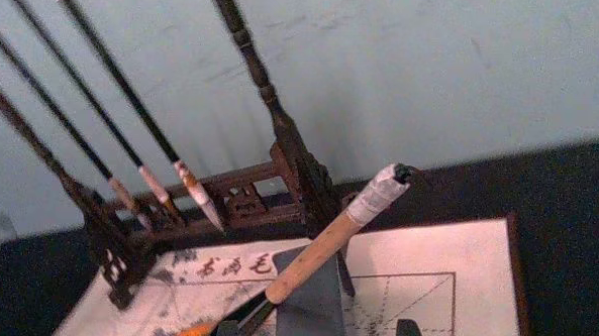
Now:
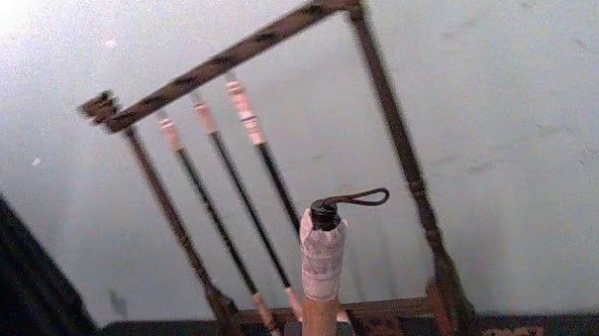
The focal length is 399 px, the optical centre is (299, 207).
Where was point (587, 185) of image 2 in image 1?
[427, 37]
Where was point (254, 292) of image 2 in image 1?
[108, 176]
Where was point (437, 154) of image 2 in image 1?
[287, 13]
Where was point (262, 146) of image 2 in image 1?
[67, 0]
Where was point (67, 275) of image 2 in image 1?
out of view
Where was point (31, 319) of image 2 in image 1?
out of view
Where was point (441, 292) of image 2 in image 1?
[283, 151]
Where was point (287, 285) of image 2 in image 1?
[138, 163]
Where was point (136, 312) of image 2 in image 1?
[24, 224]
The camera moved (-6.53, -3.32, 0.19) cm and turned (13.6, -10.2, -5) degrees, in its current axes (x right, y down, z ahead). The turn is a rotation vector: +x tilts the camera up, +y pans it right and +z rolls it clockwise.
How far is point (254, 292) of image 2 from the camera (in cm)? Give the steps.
Match in image 1: (108, 176)
Lens distortion: small
Corrected for the turn = (108, 176) rotated by (-13.6, 10.2, 5) degrees = (188, 258)
Shift in x = 188 − 254 = -66 px
Pixels from centre = 188 − 299 = -111 px
Depth = (focal length × move right − pixels from centre × move ahead) / shift = (399 × (-6.53) − (-111) × 0.19) / (-66) = (-2605.47 − (-21.09)) / (-66) = -2584.38 / (-66) = 39.2 cm
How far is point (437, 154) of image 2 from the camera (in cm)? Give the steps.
Match in image 1: (287, 13)
Lens distortion: small
Corrected for the turn = (287, 13) rotated by (-13.6, 10.2, 5) degrees = (369, 121)
Shift in x = 369 − 437 = -68 px
Pixels from centre = 369 − 299 = 70 px
Depth = (focal length × move right − pixels from centre × move ahead) / shift = (399 × (-6.53) − 70 × 0.19) / (-68) = (-2605.47 − 13.3) / (-68) = -2618.77 / (-68) = 38.5 cm
